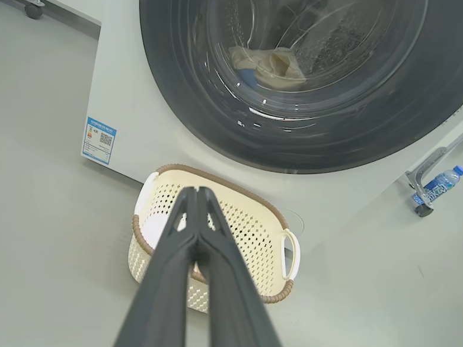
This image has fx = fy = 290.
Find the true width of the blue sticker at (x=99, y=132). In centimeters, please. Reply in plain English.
A gripper closing on the blue sticker at (x=99, y=132) needs an opening of about 6.5 cm.
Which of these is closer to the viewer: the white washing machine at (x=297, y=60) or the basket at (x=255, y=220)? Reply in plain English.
Between the white washing machine at (x=297, y=60) and the basket at (x=255, y=220), the one closer to the camera is the white washing machine.
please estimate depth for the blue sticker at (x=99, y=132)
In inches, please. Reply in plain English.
The distance between the lens and the blue sticker at (x=99, y=132) is 23.5 in.
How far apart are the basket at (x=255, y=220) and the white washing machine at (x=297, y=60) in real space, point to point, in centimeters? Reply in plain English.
The actual distance between the basket at (x=255, y=220) and the white washing machine at (x=297, y=60) is close to 31.9 cm.
